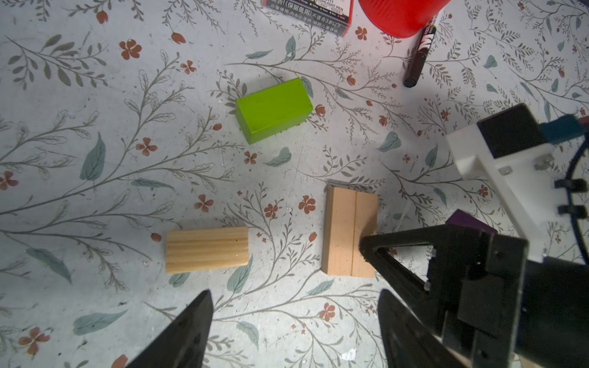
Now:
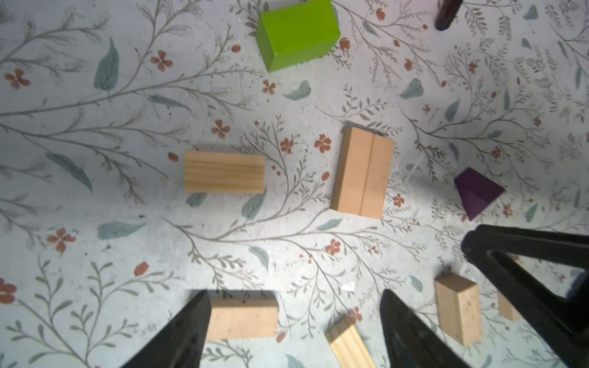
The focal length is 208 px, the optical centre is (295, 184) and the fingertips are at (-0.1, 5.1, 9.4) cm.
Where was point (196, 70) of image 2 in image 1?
[179, 151]
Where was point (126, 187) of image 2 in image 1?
[107, 274]
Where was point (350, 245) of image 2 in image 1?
[345, 307]
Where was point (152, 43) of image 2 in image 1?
[137, 132]
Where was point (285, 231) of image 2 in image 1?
[274, 301]
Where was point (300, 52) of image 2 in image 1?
[276, 127]
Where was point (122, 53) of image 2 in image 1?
[109, 144]
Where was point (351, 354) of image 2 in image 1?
out of view
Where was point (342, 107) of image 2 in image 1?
[323, 167]
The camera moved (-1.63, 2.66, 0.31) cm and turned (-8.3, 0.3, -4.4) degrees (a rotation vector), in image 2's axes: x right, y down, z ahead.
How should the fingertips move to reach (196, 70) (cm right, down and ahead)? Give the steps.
Match in image 1: (179, 151)
Lens distortion: small, but non-square pixels can throw off triangulation
Estimated depth ≈ 16.7 cm
Right of the camera ≈ -7.9 cm
Down from the camera ≈ -8.6 cm
Offset = (right, down, depth) - fingertips = (-7.9, -8.6, 16.7) - (-0.1, 5.1, 9.4) = (-7.8, -13.7, 7.3) cm
If I closed now, would that point be between the fingertips? no
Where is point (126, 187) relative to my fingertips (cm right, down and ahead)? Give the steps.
Match in image 1: (107, 274)
Lens distortion: small, but non-square pixels can throw off triangulation
Estimated depth ≈ 15.6 cm
Right of the camera = (x - centre x) · depth / focal length = (126 - 295) · 15.6 / 208 = -12.7 cm
Down from the camera = (y - centre y) · depth / focal length = (187 - 184) · 15.6 / 208 = 0.2 cm
Offset = (right, down, depth) - fingertips = (-12.7, 0.2, 15.6) - (-0.1, 5.1, 9.4) = (-12.6, -4.9, 6.2) cm
If I closed now, would that point be between the fingertips? no
